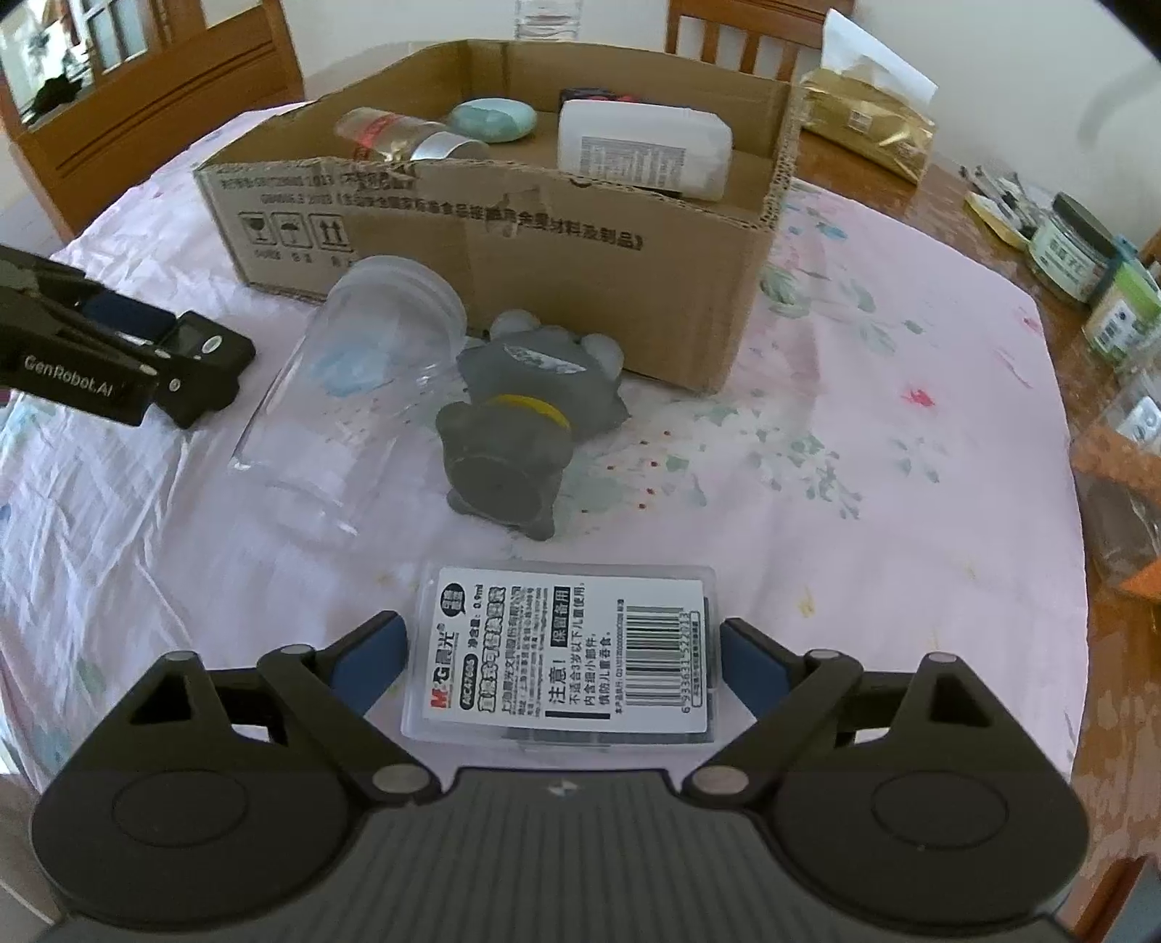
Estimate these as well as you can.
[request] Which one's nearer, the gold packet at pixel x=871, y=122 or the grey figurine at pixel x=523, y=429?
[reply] The grey figurine sits closer.
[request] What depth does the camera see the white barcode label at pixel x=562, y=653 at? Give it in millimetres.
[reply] 141 mm, roughly.
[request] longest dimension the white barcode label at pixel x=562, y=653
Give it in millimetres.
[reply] Best guess, 77 mm.
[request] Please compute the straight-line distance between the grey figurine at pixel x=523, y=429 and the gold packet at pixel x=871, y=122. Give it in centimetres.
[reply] Somewhere around 44 cm.
